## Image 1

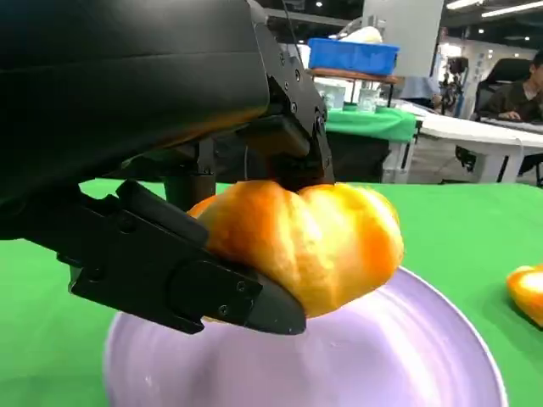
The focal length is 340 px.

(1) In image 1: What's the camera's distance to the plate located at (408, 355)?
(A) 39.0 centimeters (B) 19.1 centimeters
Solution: B
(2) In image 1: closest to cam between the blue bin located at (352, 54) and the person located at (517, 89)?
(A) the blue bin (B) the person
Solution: A
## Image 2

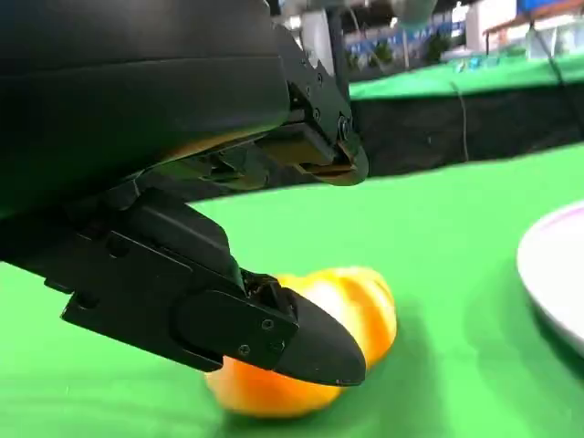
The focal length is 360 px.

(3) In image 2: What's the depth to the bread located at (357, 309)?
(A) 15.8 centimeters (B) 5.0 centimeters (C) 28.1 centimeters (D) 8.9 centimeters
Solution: A
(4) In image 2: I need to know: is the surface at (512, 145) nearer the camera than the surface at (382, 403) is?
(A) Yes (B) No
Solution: B
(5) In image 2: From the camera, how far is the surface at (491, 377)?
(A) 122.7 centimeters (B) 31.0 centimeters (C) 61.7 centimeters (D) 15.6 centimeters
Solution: D
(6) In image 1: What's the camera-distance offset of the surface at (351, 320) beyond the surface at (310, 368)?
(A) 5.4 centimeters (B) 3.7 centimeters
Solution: B
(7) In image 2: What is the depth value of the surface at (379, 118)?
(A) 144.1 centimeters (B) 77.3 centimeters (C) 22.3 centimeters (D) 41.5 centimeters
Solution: B
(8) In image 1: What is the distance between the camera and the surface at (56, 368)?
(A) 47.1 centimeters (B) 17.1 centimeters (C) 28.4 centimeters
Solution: B
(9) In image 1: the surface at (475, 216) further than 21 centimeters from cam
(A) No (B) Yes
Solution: B
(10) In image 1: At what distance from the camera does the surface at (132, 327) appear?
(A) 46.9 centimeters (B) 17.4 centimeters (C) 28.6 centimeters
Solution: B
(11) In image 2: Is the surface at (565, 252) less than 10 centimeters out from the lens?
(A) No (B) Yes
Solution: A
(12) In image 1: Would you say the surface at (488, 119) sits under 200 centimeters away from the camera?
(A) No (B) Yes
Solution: A
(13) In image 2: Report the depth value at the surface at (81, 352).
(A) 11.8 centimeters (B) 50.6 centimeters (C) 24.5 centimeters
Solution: C
